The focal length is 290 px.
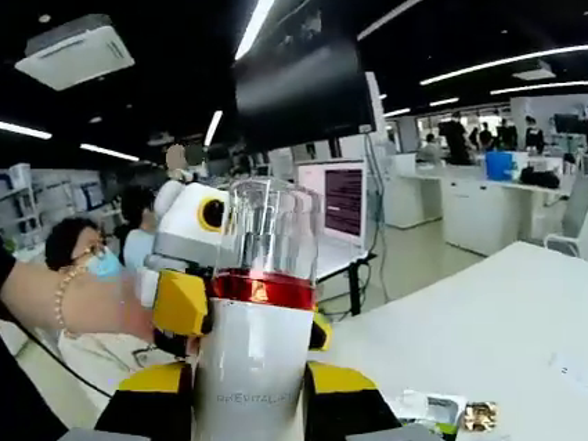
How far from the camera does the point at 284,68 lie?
0.707 m

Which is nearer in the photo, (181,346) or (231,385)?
(231,385)

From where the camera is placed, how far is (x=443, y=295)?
713 mm

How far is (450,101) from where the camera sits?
190.21 inches

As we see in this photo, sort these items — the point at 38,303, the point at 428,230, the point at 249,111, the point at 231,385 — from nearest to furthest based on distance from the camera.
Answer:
the point at 231,385 < the point at 38,303 < the point at 249,111 < the point at 428,230

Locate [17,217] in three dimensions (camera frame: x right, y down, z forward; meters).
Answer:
(-4.998, -0.141, 3.579)

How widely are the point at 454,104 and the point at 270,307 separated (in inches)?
241.42

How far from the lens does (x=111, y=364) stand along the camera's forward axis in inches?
21.75

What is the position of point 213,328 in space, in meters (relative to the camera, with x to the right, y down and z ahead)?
(-0.025, 0.035, 0.087)

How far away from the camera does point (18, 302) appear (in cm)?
24.3

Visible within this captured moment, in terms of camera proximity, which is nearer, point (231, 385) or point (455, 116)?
point (231, 385)

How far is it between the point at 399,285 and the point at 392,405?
6.758 ft

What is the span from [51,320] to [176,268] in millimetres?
238

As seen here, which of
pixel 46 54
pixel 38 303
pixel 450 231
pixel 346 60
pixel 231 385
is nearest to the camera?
pixel 231 385

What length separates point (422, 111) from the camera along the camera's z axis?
16.825 ft

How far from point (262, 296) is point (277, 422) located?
0.046 metres

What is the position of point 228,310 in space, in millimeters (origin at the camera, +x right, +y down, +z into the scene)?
(-19, 27, 84)

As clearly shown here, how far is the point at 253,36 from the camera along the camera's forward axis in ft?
8.213

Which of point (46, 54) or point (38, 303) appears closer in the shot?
point (38, 303)

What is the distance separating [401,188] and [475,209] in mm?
1282

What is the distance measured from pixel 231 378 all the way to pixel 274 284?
33mm

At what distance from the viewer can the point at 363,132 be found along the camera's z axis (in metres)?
0.554

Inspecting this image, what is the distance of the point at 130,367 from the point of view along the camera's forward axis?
0.555 meters
